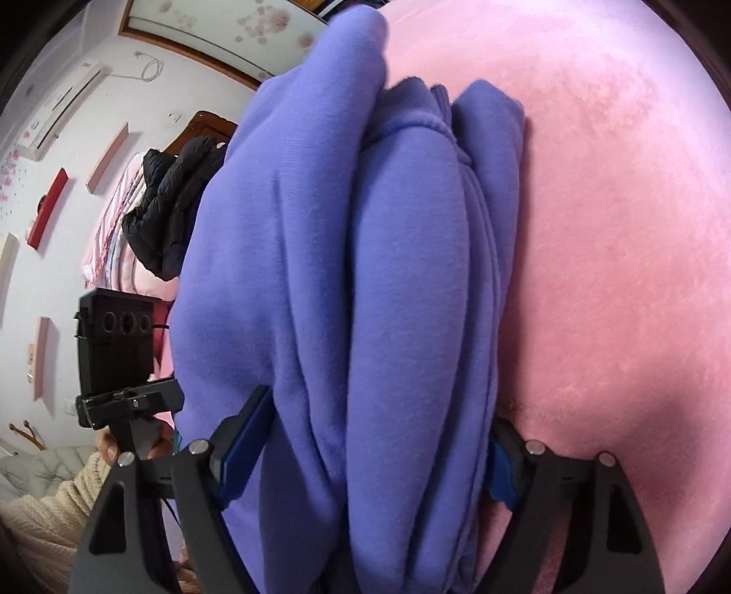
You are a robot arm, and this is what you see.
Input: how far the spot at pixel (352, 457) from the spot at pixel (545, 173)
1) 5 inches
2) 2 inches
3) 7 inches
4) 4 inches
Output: 1)
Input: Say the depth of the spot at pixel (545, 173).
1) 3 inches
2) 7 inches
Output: 1)
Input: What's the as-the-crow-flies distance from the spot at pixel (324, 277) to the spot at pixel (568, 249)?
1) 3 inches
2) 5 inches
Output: 1)
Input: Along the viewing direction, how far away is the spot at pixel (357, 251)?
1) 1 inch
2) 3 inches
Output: 2)
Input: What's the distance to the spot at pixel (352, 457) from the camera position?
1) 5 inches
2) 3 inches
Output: 2)
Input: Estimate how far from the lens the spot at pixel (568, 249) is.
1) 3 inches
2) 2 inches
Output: 1)
